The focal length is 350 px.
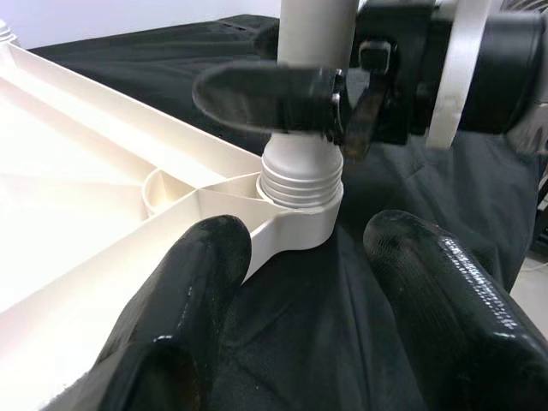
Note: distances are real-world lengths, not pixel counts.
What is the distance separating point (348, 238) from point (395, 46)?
0.125 meters

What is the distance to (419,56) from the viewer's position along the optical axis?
0.125 meters

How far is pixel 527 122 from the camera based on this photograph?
12.7 cm

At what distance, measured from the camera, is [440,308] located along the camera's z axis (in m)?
0.063

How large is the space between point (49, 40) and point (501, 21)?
0.512m

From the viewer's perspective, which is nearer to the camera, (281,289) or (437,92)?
(437,92)

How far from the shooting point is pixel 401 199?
263mm

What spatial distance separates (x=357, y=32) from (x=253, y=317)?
140mm

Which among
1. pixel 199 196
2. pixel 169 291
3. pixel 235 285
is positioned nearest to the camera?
pixel 169 291

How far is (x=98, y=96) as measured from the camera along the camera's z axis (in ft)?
0.972

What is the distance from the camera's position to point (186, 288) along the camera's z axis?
6.2cm

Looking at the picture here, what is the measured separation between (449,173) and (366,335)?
18.0 centimetres

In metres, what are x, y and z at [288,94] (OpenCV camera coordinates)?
(0.005, -0.040, 0.128)

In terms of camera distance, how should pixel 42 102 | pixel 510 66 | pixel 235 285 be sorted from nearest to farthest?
1. pixel 235 285
2. pixel 510 66
3. pixel 42 102

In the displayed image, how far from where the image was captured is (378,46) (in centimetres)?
13.0

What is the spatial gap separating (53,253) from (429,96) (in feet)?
0.641

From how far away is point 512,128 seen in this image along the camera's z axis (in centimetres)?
13.1

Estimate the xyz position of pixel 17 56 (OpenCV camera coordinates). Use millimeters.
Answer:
(-273, -156, 369)

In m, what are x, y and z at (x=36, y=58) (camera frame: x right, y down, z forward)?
(-0.236, -0.144, 0.344)

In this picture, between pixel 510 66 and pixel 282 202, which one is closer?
pixel 510 66

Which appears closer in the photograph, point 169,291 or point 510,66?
point 169,291

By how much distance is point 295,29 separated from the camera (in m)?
0.147

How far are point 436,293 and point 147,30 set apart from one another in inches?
24.70
